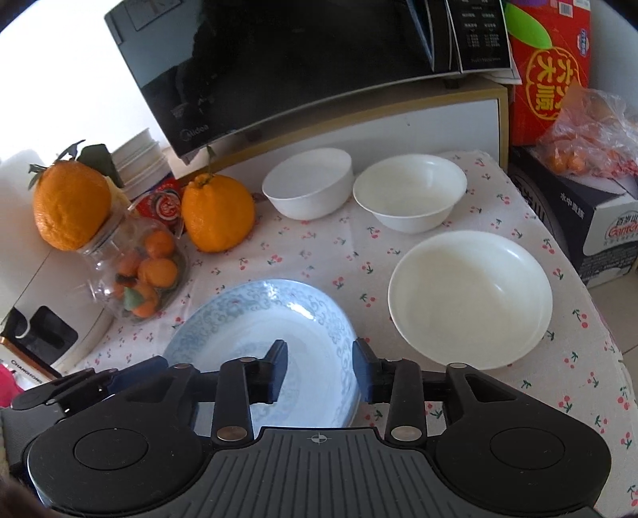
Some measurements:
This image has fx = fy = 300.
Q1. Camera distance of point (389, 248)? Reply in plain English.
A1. Roughly 28.7 cm.

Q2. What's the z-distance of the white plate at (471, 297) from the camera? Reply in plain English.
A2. That's 22.1 cm.

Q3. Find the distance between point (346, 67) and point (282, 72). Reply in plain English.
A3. My estimate is 7.2 cm.

